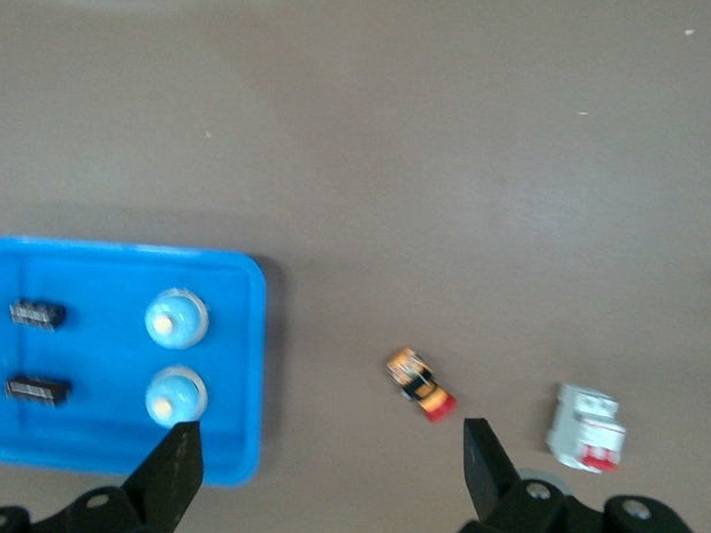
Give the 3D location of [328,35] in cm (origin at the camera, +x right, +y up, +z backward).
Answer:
(-2.9, 24.8, -47.4)

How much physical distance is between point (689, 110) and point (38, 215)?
724 mm

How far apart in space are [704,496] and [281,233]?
1.792 feet

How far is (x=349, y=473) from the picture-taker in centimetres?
51.2

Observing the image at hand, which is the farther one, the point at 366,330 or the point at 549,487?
the point at 366,330

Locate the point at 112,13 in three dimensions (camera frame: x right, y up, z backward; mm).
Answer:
(-270, 282, -493)

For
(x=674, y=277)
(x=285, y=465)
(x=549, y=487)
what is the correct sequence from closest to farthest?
(x=549, y=487) → (x=674, y=277) → (x=285, y=465)

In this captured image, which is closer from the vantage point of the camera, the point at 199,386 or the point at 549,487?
the point at 549,487

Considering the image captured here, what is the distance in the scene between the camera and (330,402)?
507mm

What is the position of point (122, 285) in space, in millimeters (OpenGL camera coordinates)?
(-270, -22, -517)

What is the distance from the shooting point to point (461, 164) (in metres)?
0.472

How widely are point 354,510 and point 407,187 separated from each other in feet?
1.232

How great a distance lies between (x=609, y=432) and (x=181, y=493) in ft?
1.384

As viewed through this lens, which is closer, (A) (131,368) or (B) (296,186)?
(B) (296,186)

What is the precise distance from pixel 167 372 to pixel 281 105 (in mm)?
326

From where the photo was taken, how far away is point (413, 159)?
476 millimetres

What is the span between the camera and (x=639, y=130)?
45.3 cm

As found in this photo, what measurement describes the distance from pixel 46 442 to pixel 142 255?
26.6 centimetres

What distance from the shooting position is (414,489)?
507 millimetres

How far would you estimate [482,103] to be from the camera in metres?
0.465

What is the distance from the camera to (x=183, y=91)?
0.493 m

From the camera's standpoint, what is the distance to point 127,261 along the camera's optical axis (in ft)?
1.679

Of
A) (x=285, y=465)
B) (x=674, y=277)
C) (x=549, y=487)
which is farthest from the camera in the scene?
(x=285, y=465)
